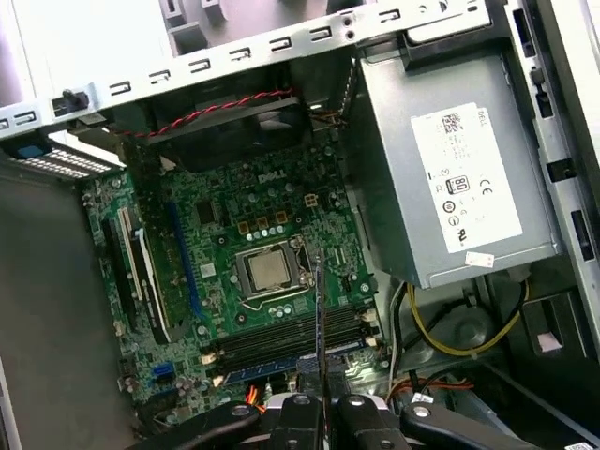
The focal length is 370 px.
- I need the width of the CPU socket. I need it in cm. Answer in a sentence.
- The CPU socket has a width of 6.6 centimetres.
- Please report the distance between the lens and the CPU socket. I need it in cm. Answer in a sentence.
- The CPU socket has a depth from the camera of 34.2 centimetres.
